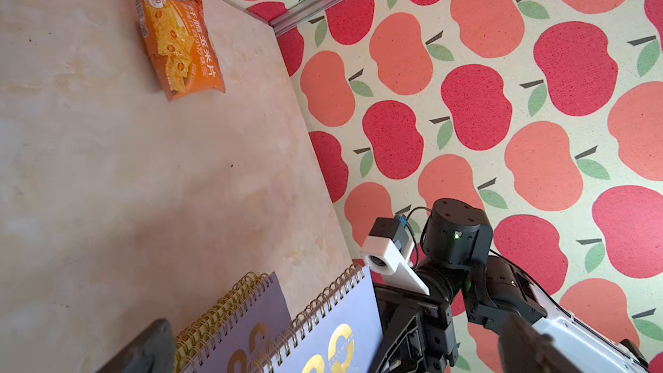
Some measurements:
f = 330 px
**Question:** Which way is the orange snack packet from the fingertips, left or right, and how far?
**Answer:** Left by 18.1 centimetres.

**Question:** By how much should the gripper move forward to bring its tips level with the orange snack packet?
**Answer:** 34.0 centimetres.

